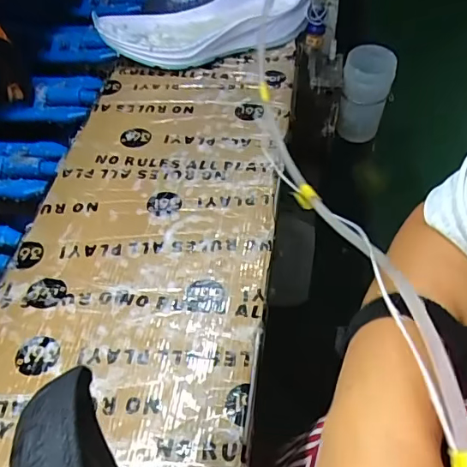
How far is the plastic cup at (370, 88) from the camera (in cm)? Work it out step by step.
Edges: (378, 45), (346, 141)
Physical span ≈ 15.8 cm
Apparent span = √((378 − 346)² + (141 − 45)²) = 101 px
Focal length ≈ 490 px
Distance from the camera = focal length × physical span ÷ apparent span = 490 × 15.8 ÷ 101 = 76.7 cm
